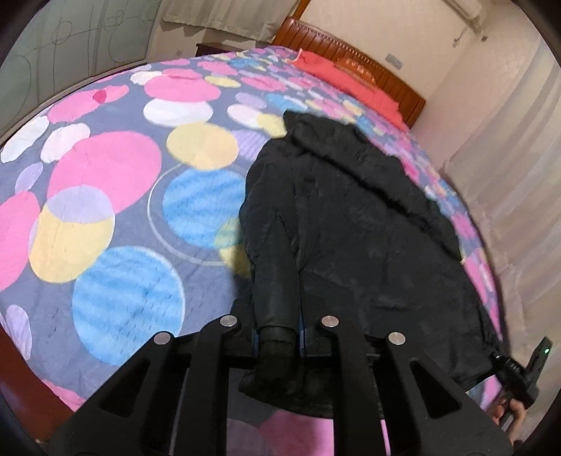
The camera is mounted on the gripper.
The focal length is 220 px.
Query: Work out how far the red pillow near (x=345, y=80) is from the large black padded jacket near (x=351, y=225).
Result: approximately 1.388 m
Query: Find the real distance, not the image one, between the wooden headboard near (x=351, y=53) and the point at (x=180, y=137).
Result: approximately 1.849 m
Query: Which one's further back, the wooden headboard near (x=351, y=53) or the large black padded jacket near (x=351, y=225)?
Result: the wooden headboard
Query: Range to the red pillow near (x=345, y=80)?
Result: approximately 1.172 m
